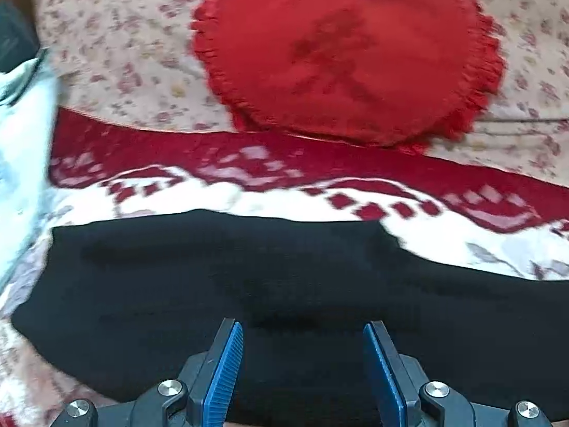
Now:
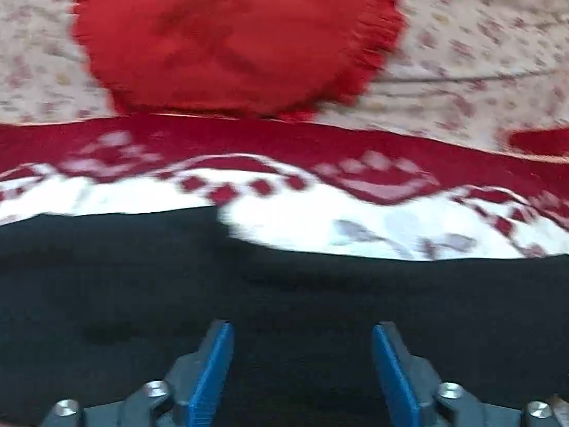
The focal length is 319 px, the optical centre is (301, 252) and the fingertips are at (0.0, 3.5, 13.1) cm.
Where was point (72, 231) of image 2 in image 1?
[237, 228]
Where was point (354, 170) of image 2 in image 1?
[474, 201]
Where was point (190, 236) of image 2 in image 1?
[357, 244]
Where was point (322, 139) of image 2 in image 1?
[444, 172]
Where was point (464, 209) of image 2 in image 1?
[562, 240]
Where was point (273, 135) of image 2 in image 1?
[404, 165]
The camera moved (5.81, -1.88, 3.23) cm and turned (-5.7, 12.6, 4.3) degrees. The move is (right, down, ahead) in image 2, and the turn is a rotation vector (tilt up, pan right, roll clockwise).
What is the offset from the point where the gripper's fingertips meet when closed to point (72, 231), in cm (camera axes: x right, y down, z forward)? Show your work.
In image 1: (237, 228)
Lens distortion: too large to triangulate
Depth ≈ 17.1 cm
Right of the camera ≈ -15.2 cm
Down from the camera ≈ -1.4 cm
Offset = (right, down, depth) - fingertips = (-15.2, -1.4, 17.1) - (0.0, 3.5, 13.1) = (-15.2, -4.9, 4.0) cm
Between the fingers? no
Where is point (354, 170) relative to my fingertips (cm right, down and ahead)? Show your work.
In image 1: (474, 201)
Lens distortion: too large to triangulate
Depth ≈ 29.2 cm
Right of the camera ≈ 4.9 cm
Down from the camera ≈ -7.8 cm
Offset = (right, down, depth) - fingertips = (4.9, -7.8, 29.2) - (0.0, 3.5, 13.1) = (4.9, -11.3, 16.1) cm
Between the fingers? no
